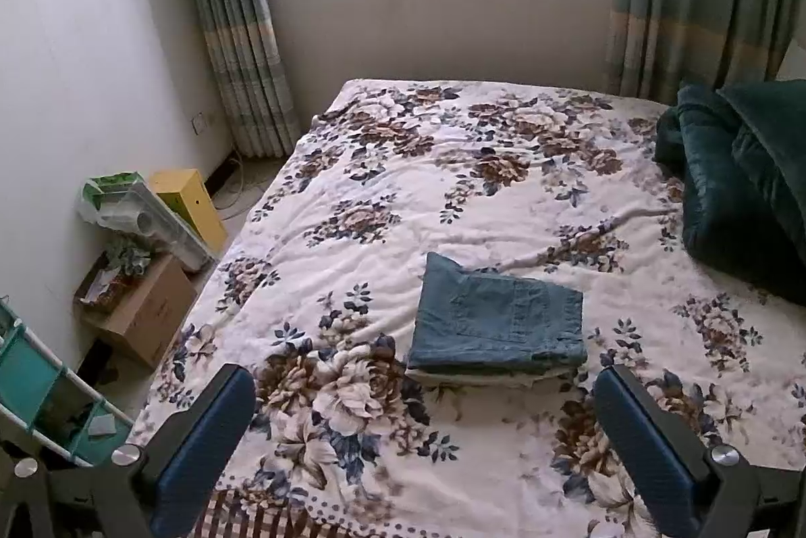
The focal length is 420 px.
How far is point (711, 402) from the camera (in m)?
0.656
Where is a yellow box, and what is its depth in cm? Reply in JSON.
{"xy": [190, 199], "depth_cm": 168.4}
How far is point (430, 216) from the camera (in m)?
1.115
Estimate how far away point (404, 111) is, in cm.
164.7
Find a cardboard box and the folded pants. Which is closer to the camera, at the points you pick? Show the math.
Cardboard box: at (143, 314), depth: about 138.2 cm
Folded pants: at (497, 328), depth: about 75.1 cm
Depths: 75.1 < 138.2
Closer to the camera: folded pants
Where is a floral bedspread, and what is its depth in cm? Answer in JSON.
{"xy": [487, 192], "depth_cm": 119.2}
